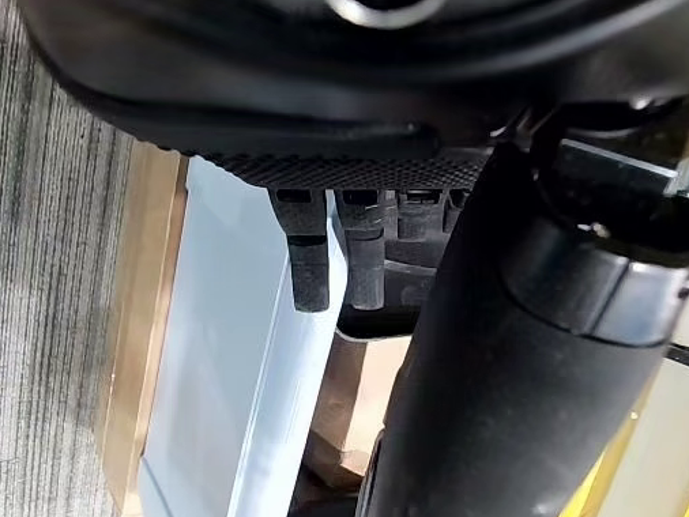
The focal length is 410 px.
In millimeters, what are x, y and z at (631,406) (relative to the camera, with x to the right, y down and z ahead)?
(46, 24, 61)

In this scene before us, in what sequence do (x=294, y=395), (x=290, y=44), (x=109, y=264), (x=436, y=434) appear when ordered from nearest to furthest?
(x=290, y=44), (x=436, y=434), (x=294, y=395), (x=109, y=264)

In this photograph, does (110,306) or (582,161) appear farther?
(110,306)

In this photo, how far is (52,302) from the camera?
56.1 centimetres

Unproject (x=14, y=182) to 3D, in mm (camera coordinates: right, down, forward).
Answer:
(-361, -83, 506)

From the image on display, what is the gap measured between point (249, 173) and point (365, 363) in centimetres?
25.5

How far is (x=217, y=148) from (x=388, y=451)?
0.07 m

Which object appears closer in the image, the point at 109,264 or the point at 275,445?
the point at 275,445

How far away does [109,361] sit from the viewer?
619 mm

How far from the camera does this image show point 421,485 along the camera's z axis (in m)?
0.08

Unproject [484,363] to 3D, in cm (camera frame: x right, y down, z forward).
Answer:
(2.2, 1.7, 6.4)

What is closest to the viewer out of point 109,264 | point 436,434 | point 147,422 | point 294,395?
point 436,434

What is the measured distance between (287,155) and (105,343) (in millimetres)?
634

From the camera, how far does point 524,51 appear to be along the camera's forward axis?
45mm

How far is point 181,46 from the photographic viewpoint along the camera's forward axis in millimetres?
51

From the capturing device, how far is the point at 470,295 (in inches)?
2.52

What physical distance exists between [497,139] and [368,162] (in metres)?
0.02

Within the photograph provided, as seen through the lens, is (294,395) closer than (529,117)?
No

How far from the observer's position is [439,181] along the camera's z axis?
0.270ft

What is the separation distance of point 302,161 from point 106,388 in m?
0.67

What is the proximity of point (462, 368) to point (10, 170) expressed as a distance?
0.59 m

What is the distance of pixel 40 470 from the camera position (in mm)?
614

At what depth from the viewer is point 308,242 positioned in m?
0.17
